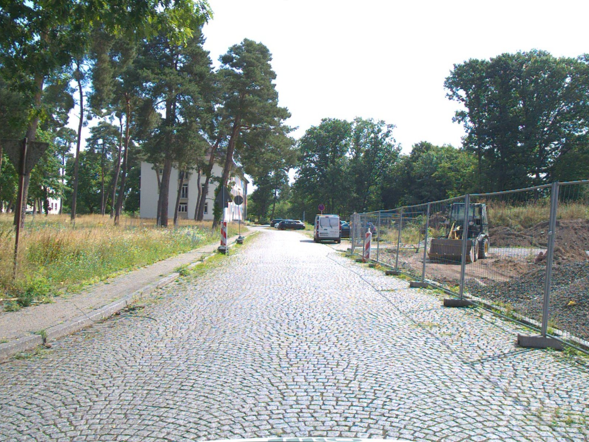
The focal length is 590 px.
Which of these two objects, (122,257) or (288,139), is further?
(288,139)

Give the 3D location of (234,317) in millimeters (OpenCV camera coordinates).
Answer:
(-930, 1415, 9163)

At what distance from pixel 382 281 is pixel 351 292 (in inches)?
117

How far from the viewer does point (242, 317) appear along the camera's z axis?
9.17m

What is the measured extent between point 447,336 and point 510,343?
814 millimetres

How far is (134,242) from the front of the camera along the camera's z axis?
1942cm

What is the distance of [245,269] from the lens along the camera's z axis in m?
18.2

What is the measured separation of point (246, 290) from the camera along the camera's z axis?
12776mm

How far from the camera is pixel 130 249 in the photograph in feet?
59.0

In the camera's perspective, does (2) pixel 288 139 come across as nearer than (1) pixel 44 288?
No

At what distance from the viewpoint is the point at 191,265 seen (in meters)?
19.1

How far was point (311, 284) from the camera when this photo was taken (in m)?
14.2

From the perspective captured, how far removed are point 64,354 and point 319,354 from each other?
2902mm

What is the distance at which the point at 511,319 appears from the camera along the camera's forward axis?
905 cm

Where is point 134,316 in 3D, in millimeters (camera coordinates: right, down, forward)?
(-2425, 1375, 8971)

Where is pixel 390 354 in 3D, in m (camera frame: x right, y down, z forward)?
(1.07, 1.42, 6.65)

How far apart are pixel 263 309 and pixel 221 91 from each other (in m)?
44.9

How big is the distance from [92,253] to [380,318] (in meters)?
9.09

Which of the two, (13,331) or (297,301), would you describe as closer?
(13,331)

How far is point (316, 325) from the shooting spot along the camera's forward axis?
8526 mm

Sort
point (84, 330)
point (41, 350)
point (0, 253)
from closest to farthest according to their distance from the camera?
point (41, 350) < point (84, 330) < point (0, 253)

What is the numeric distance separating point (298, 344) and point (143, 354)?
185 centimetres

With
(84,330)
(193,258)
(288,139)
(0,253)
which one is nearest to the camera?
(84,330)
